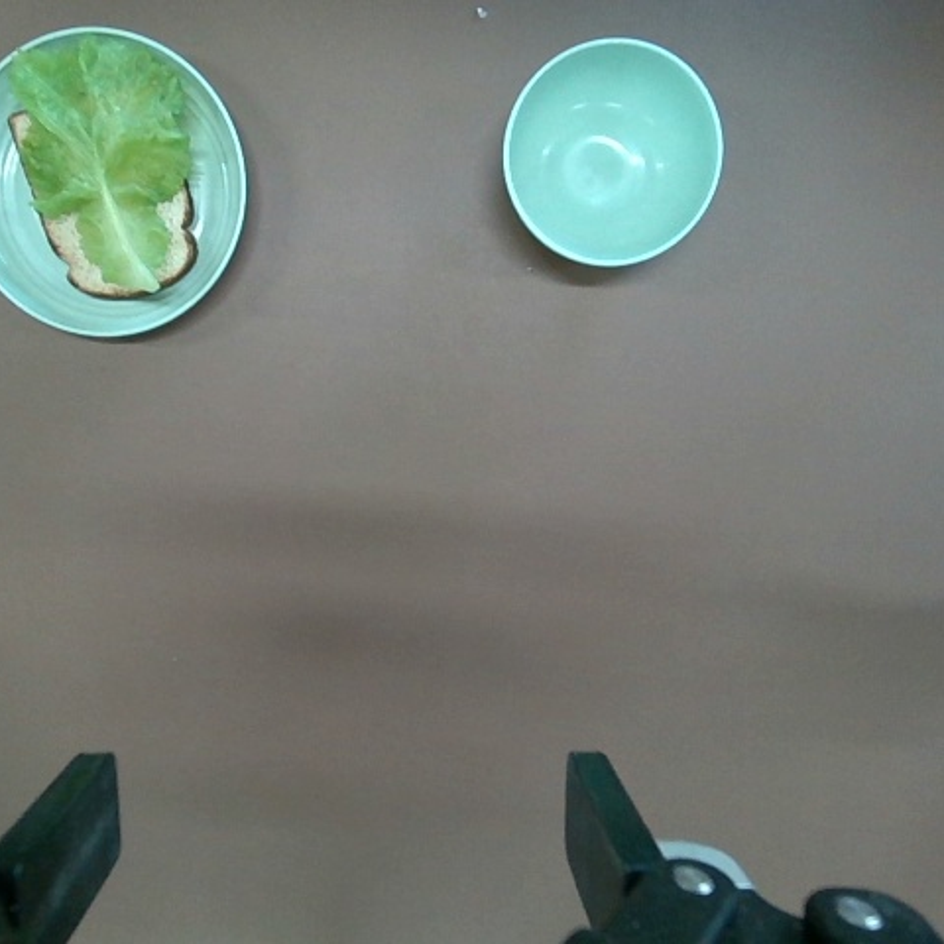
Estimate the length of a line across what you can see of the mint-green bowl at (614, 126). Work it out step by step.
Real size ≈ 13.4 cm
Edge pixels: (504, 152), (722, 152)
Size in the image = 722 - 504 = 218 px
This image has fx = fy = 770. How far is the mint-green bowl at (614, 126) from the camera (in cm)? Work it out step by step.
Distance from the camera = focal length · real size / size in the image = 770 · 13.4 / 218 = 47.3 cm
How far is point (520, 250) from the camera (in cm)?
52.7
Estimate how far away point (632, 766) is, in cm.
57.9
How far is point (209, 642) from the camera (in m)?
0.58
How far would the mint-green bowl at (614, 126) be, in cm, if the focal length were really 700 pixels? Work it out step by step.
Distance from the camera = focal length · real size / size in the image = 700 · 13.4 / 218 = 43.0 cm
